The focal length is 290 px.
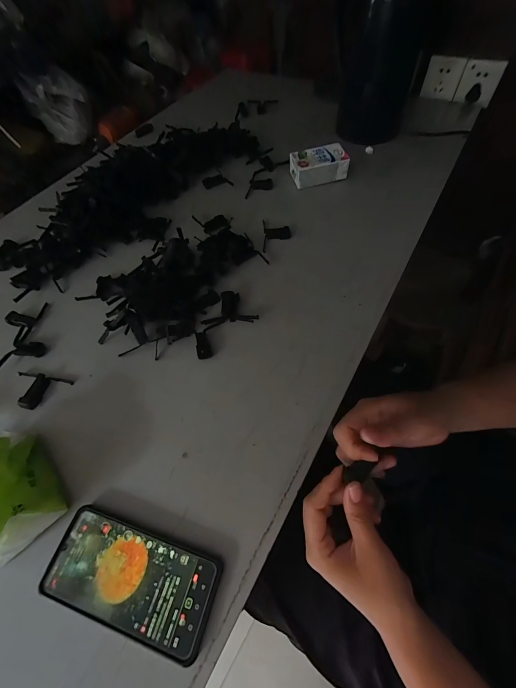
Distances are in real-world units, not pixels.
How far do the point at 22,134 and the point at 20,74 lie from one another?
24.3cm

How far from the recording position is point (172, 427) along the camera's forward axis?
1.206ft

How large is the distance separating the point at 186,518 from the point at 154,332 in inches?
9.85

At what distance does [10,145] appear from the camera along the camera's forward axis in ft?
4.614

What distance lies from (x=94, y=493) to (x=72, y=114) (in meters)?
1.963

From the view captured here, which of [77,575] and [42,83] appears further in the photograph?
[42,83]

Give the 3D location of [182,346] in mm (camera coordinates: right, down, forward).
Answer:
(-109, 3, 417)

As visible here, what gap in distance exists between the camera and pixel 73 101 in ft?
4.842

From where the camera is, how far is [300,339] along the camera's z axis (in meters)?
0.415

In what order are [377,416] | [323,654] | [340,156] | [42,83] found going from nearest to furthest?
[377,416], [323,654], [340,156], [42,83]

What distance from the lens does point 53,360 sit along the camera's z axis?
0.426 m

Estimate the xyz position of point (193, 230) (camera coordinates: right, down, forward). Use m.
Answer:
(-0.126, -0.224, 0.563)

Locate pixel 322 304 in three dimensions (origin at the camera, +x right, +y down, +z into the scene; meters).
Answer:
(0.102, -0.062, 0.447)

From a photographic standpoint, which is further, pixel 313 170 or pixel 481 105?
pixel 481 105

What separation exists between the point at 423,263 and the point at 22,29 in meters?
1.973

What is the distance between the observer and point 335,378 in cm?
38.0

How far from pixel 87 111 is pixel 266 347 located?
6.261 feet

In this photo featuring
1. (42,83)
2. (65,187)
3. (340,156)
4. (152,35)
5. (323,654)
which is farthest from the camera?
(152,35)

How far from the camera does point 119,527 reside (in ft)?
1.006

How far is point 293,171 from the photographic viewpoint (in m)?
0.615

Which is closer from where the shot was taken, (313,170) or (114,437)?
(114,437)

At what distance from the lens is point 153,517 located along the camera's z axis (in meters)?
0.320

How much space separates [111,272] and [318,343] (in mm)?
382
